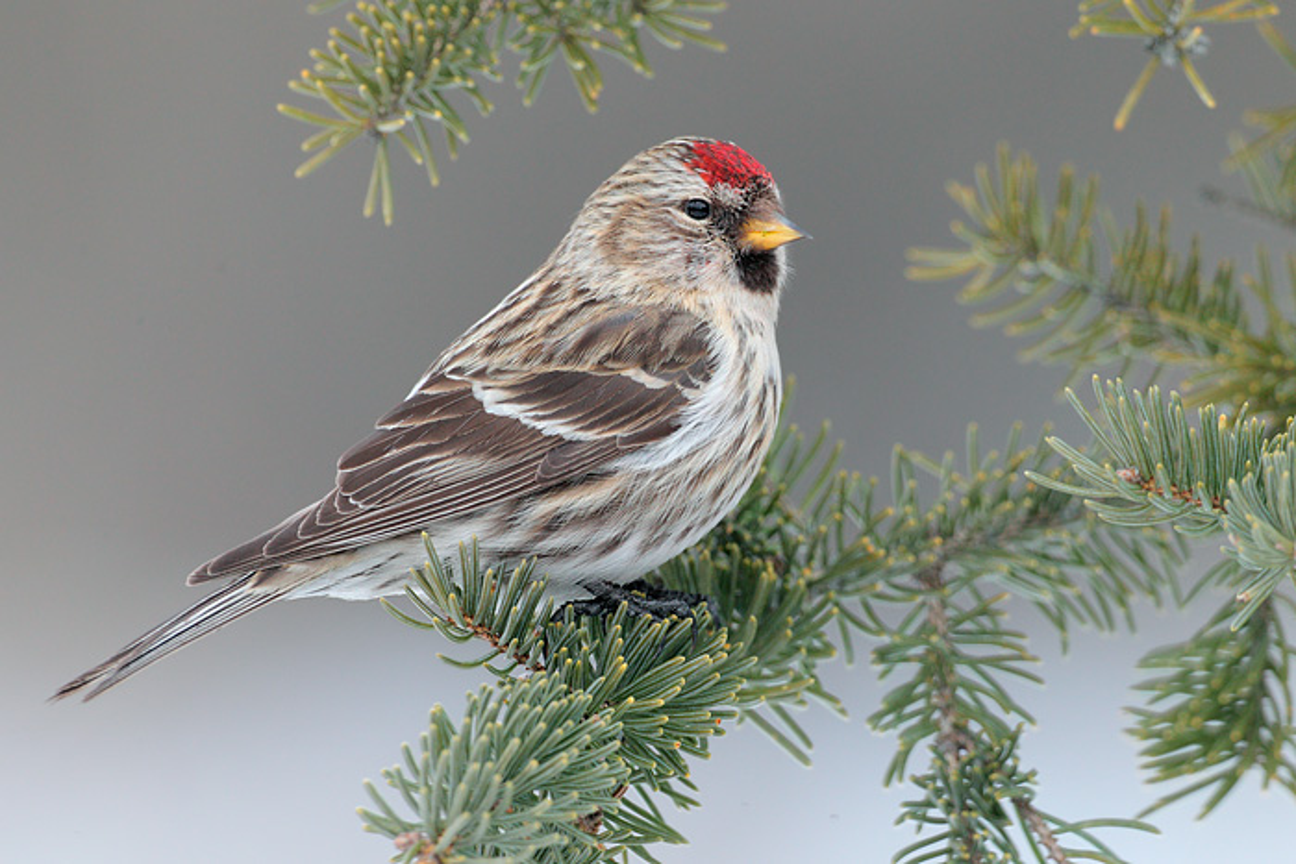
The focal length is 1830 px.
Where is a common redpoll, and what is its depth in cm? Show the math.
Position in the image: (556, 411)
Opposite edges: (56, 694), (800, 234)
Size in pixels = √((800 − 56)² + (694 − 234)²) = 875 px
Actual size ≈ 12.2 cm
Depth = focal length × actual size ÷ size in pixels = 1830 × 12.2 ÷ 875 = 25.5 cm
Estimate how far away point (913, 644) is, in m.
0.237
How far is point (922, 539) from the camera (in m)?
0.254
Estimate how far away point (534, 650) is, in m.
0.216
